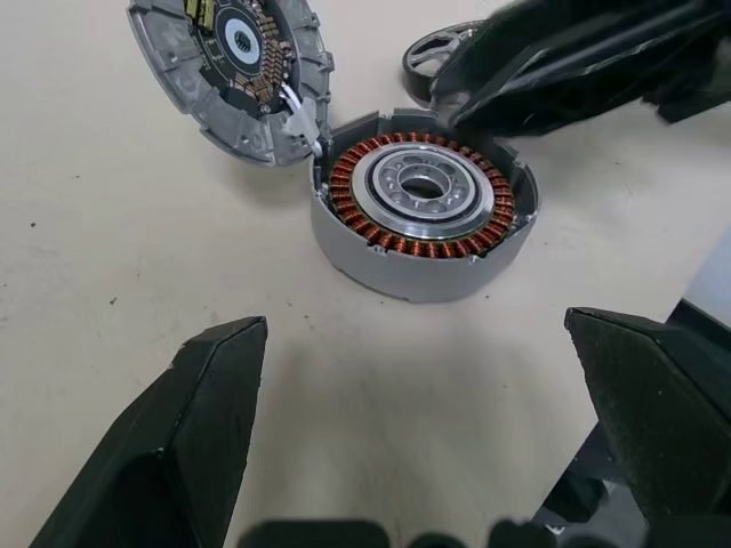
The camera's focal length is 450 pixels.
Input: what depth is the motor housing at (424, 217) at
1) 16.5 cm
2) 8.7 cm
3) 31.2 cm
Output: 1)
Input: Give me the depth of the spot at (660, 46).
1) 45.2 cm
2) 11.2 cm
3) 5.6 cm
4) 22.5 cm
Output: 2)
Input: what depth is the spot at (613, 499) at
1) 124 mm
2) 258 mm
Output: 1)
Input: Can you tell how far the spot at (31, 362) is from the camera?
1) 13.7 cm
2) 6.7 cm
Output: 1)
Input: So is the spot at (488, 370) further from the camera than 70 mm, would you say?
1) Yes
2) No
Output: 1)
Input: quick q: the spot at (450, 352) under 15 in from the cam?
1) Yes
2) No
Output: 1)
